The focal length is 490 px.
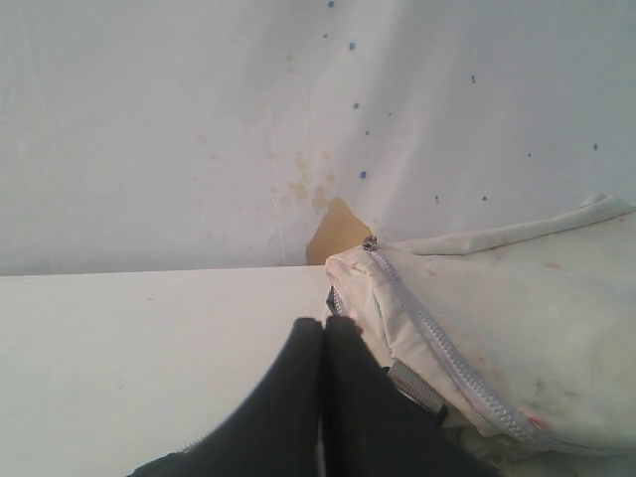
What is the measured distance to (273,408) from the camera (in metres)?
0.08

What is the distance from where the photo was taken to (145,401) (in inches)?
19.02

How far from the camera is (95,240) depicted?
81.5 cm

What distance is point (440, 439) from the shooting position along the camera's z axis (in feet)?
0.23

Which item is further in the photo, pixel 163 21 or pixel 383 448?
pixel 163 21

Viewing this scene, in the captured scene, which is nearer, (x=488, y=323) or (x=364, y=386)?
(x=364, y=386)

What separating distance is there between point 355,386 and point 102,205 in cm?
79.1

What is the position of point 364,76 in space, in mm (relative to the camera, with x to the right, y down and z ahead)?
(68, -203, 709)

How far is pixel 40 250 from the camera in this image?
0.82m

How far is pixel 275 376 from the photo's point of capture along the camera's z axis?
87 mm

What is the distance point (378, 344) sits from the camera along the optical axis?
0.34 metres

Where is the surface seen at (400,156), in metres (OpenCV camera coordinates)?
(0.128, -0.091, 0.746)

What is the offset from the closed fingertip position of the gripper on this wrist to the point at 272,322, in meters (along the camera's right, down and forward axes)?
(-0.057, 0.102, 0.494)

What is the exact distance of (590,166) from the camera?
0.75 m

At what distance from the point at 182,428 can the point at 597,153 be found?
0.68 meters

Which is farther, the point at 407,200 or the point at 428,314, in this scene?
the point at 407,200

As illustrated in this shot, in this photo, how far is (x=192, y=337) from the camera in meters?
0.59

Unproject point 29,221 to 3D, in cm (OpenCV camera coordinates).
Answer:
(-46.8, 0.8, 80.4)

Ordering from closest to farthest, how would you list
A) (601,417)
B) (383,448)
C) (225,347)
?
(383,448) < (601,417) < (225,347)

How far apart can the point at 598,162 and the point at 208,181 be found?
597 millimetres

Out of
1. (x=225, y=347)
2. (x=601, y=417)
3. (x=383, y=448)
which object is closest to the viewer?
(x=383, y=448)

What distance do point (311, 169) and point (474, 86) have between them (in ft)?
0.87

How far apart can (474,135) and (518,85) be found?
0.09 meters

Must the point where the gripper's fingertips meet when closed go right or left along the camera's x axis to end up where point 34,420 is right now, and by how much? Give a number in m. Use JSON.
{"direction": "left", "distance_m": 0.269}

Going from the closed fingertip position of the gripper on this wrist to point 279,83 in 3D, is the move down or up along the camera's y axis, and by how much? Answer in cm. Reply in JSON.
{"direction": "up", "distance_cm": 22.6}

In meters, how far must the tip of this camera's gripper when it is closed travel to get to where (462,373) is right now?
0.22

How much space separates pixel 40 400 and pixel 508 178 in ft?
2.20
